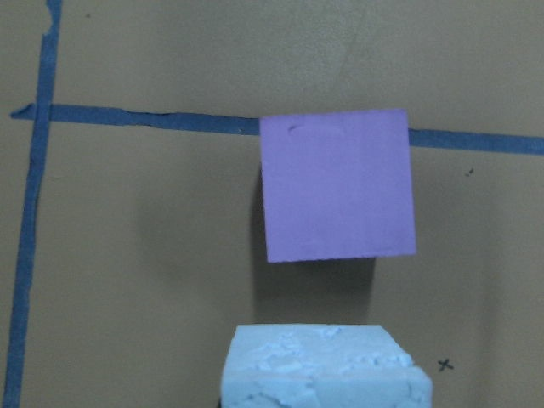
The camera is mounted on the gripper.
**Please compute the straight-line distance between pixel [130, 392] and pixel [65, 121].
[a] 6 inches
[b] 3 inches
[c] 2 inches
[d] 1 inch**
[a] 6 inches

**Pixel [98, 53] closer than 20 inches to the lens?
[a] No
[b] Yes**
[b] Yes

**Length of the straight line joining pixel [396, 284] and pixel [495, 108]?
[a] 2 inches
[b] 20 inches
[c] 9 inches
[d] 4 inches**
[d] 4 inches

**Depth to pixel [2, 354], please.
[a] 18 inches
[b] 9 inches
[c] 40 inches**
[b] 9 inches

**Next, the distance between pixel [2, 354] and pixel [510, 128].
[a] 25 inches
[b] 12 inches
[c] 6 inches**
[b] 12 inches

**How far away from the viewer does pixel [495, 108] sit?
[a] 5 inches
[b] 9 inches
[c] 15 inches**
[b] 9 inches

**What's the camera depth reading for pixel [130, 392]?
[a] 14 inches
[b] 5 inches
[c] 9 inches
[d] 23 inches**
[c] 9 inches

